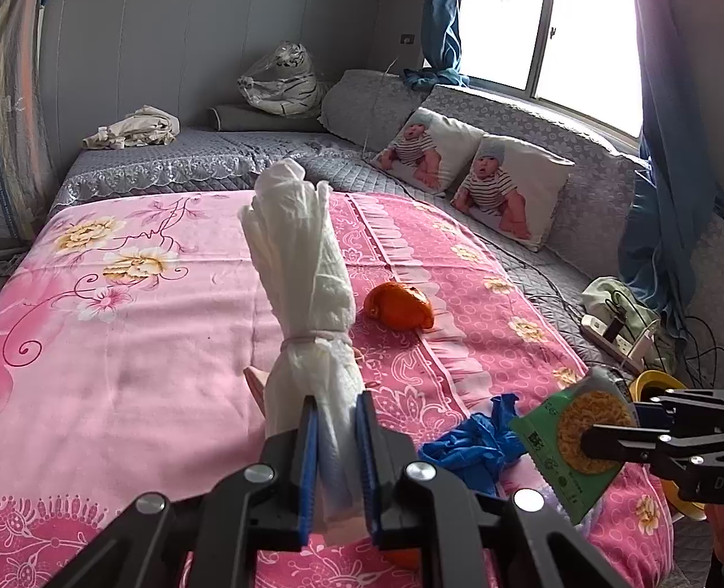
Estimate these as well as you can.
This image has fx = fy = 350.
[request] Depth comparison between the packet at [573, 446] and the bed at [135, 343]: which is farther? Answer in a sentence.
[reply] The bed is farther.
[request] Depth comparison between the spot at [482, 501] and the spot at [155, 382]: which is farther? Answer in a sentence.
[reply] The spot at [155, 382] is farther.
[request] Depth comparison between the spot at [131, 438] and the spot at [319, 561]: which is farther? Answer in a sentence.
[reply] The spot at [131, 438] is farther.
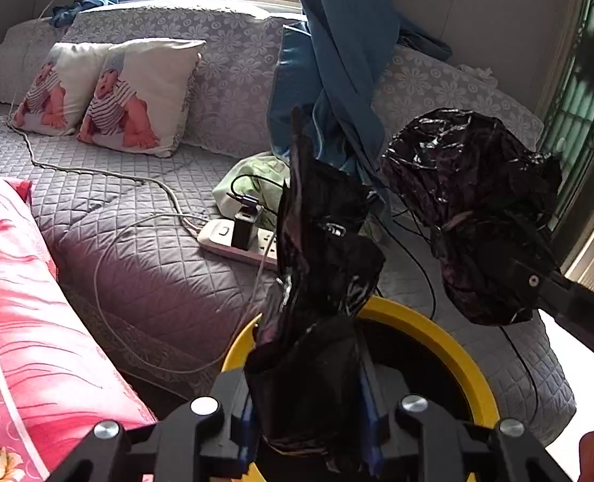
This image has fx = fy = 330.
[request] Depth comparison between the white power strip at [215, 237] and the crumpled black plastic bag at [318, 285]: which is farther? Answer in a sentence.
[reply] The white power strip is farther.
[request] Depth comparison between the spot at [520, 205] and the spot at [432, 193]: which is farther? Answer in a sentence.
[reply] The spot at [432, 193] is farther.
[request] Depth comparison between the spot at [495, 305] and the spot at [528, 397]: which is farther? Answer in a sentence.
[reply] The spot at [528, 397] is farther.
